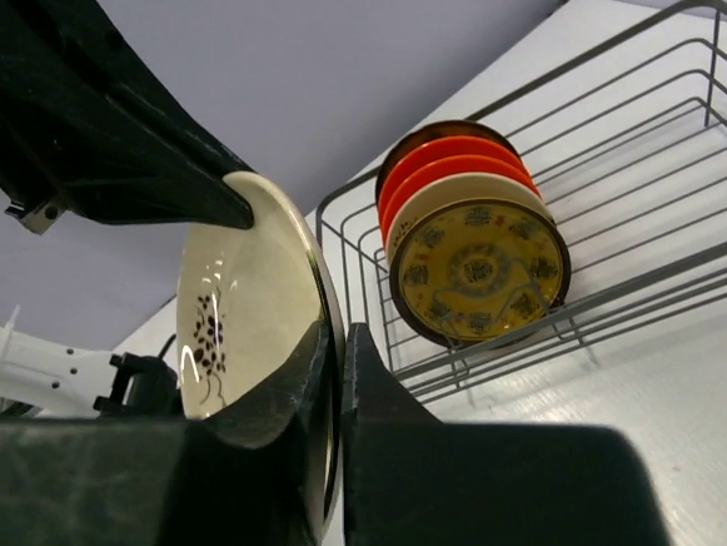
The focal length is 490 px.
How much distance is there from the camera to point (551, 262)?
0.409 metres

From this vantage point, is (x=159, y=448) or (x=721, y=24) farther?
(x=721, y=24)

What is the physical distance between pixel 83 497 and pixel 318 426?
5.5 centimetres

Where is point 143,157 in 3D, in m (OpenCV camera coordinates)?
(-0.084, -0.044, 0.185)

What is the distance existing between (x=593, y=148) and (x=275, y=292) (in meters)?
0.443

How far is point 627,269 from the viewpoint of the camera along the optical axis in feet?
1.390

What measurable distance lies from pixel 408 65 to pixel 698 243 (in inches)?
18.92

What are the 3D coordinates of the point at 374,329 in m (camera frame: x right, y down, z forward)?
(0.012, 0.063, 0.546)

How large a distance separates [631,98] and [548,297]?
0.882 ft

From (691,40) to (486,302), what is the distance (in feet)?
1.238

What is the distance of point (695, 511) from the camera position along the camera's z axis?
313mm

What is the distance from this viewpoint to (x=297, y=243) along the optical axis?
7.14 inches

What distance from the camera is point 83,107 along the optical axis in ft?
0.567

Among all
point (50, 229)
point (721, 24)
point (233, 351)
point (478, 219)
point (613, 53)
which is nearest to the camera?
point (233, 351)

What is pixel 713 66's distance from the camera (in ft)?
1.498

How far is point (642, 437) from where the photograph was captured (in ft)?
1.153

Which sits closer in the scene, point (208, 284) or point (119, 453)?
point (119, 453)

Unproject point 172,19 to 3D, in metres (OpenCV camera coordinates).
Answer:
(-0.234, -0.310, 0.592)

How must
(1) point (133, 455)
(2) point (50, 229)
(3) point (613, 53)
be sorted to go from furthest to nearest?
(2) point (50, 229) > (3) point (613, 53) > (1) point (133, 455)

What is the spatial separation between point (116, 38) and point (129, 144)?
0.043 meters

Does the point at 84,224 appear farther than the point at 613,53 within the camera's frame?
Yes

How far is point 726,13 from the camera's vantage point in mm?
441

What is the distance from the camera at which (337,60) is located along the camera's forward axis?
2.263 feet
